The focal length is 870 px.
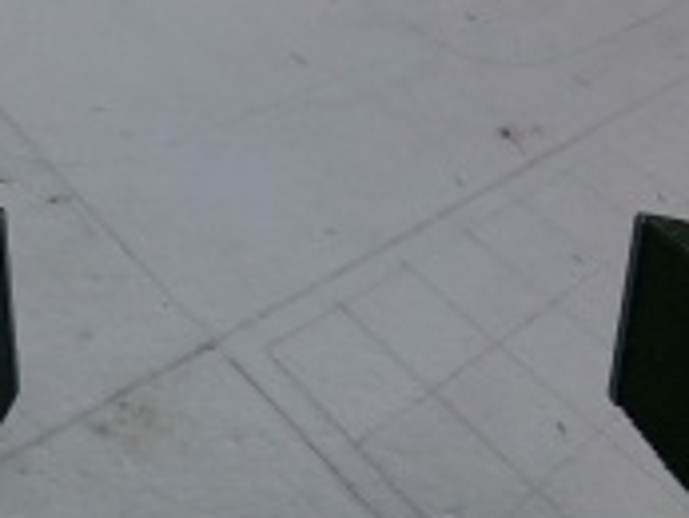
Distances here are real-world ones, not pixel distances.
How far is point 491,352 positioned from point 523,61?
0.116 metres

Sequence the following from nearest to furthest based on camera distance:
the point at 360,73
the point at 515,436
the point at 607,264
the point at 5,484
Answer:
the point at 5,484 < the point at 515,436 < the point at 607,264 < the point at 360,73

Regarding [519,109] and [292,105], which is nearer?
[292,105]

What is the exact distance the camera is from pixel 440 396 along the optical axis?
0.162m

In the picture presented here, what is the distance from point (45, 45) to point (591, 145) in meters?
0.143

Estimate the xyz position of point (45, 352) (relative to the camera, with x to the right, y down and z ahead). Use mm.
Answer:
(-52, 16, 146)

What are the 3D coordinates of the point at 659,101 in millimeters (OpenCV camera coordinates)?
(88, -45, 257)

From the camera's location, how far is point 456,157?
215 mm

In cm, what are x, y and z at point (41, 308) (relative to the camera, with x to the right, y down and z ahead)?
(-5.5, 0.9, 15.3)

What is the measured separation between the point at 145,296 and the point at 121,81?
2.80 inches

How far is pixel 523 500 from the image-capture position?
150mm

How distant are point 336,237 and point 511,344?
0.041m

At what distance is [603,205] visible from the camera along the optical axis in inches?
8.48

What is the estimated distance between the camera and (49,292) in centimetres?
15.6

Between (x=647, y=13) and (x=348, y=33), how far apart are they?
0.368 ft

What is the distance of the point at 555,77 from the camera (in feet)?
0.836

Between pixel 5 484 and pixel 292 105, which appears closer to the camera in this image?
pixel 5 484

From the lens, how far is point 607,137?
0.237m

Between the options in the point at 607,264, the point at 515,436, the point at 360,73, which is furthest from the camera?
the point at 360,73

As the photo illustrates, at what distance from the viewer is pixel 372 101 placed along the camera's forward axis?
226mm

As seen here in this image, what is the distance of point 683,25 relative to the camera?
29.7 cm

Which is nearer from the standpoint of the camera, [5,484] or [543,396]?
[5,484]

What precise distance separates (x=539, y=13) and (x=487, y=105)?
0.063 metres
